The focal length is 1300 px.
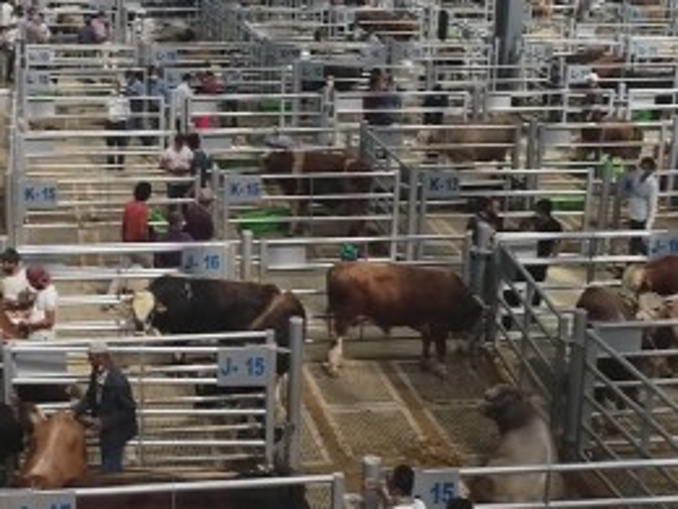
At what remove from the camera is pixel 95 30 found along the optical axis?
78.9ft

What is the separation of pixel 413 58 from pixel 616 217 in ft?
28.2

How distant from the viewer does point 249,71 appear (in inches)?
835

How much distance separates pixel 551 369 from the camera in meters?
11.5

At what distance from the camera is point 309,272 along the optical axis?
598 inches

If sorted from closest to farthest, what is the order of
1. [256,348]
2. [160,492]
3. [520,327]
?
[160,492] < [256,348] < [520,327]

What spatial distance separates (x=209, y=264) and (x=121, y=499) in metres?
3.89

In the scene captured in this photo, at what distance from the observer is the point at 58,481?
28.4ft

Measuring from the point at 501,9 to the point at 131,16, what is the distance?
7.85m

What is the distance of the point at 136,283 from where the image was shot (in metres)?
12.5

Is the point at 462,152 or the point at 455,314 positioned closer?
the point at 455,314

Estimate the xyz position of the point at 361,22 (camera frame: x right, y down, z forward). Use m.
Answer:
(0.43, -4.84, 27.45)

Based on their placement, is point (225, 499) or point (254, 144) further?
point (254, 144)

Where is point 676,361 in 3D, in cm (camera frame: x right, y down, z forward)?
(304, 98, 1245)

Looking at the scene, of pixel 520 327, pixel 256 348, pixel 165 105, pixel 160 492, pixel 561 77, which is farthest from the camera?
pixel 561 77

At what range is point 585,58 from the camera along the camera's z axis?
24.0 metres

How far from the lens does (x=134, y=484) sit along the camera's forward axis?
815 cm

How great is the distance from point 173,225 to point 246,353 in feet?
12.4

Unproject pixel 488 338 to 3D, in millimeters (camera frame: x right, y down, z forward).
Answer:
(1470, 833, 13354)

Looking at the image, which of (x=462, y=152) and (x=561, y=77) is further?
(x=561, y=77)

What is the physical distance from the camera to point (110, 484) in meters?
8.19

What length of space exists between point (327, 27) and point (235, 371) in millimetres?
18142

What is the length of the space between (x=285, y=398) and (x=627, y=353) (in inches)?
105
